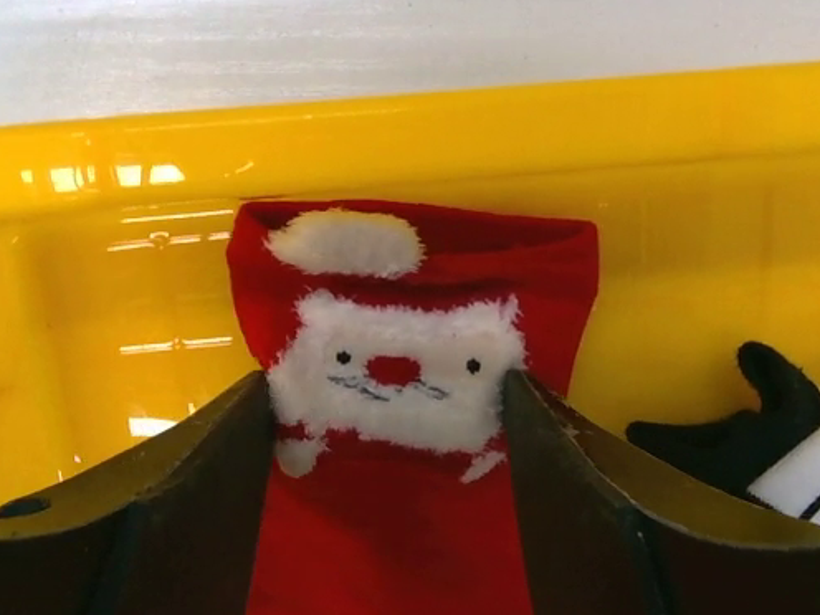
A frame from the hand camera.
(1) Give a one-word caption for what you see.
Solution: Sock
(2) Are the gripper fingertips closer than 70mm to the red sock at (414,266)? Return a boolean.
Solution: true
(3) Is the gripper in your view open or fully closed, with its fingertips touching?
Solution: Open, fingertips apart
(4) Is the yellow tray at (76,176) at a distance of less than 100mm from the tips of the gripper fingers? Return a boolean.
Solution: true
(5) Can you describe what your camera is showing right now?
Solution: A red fabric item with a fluffy white animal face lies in a shiny yellow container between two dark gripper fingers, with a black and white item at the right edge.
